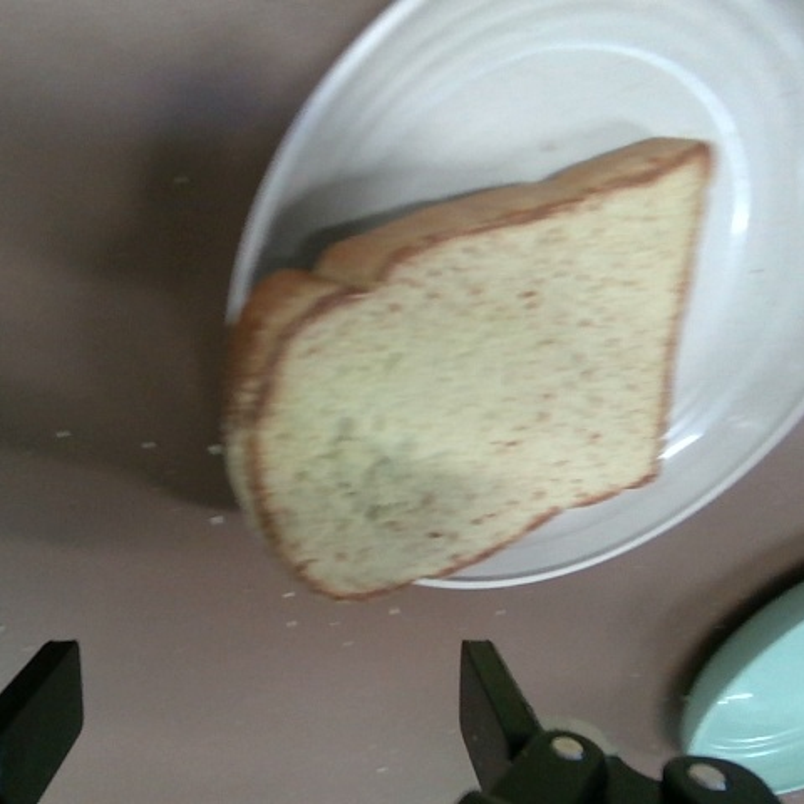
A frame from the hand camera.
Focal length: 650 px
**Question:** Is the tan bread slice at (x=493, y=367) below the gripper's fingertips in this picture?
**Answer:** no

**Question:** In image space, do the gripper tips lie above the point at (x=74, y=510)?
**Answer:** no

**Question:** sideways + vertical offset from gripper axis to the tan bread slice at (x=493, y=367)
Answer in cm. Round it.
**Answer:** 6 to the right; 7 up

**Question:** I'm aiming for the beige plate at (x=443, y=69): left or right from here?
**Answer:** right

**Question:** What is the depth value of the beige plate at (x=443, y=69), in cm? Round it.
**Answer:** 15

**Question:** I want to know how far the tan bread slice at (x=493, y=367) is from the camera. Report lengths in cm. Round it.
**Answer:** 17

